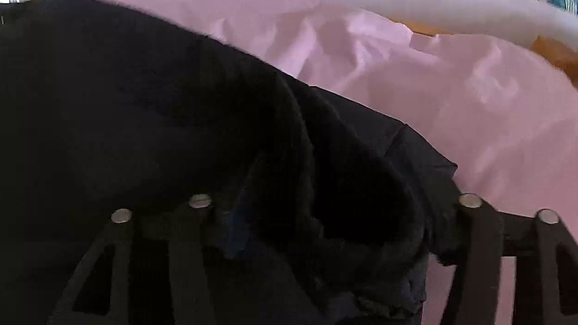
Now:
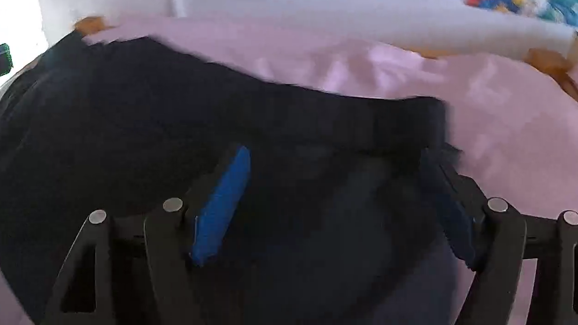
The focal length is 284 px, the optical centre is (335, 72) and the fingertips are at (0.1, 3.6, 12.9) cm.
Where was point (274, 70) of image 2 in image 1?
[232, 36]
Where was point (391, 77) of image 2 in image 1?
[372, 52]
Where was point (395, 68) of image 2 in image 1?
[378, 42]
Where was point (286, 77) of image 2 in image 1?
[244, 45]
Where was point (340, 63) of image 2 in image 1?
[309, 32]
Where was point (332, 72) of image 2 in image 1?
[299, 42]
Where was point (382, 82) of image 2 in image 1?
[361, 58]
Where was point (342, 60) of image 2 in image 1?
[312, 28]
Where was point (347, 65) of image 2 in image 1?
[316, 34]
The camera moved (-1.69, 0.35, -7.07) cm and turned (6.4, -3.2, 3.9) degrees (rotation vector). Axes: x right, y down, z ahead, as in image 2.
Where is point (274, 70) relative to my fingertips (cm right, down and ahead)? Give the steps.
Match in image 1: (232, 36)
Lens distortion: too large to triangulate
Depth ≈ 36.8 cm
Right of the camera = (x - centre x) * depth / focal length = (274 - 335) * 36.8 / 284 = -7.9 cm
Down from the camera = (y - centre y) * depth / focal length = (70 - 72) * 36.8 / 284 = -0.3 cm
Offset = (right, down, depth) - fingertips = (-7.9, -0.3, 36.8) - (0.1, 3.6, 12.9) = (-8.0, -3.9, 23.9) cm
Would the fingertips close on that exact spot? no
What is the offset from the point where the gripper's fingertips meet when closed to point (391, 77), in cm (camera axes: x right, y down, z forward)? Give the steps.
Match in image 1: (372, 52)
Lens distortion: small
Without the rotation = (372, 52) rotated by (-6.4, 3.2, -3.9) degrees = (388, 81)
Disparity in y = 81 - 77 = 4 px, too small to triangulate
Depth ≈ 34.9 cm
Right of the camera = (x - centre x) * depth / focal length = (391 - 335) * 34.9 / 284 = 6.9 cm
Down from the camera = (y - centre y) * depth / focal length = (77 - 72) * 34.9 / 284 = 0.6 cm
Offset = (right, down, depth) - fingertips = (6.9, 0.6, 34.9) - (0.1, 3.6, 12.9) = (6.8, -3.0, 22.0) cm
Would the fingertips close on that exact spot? no
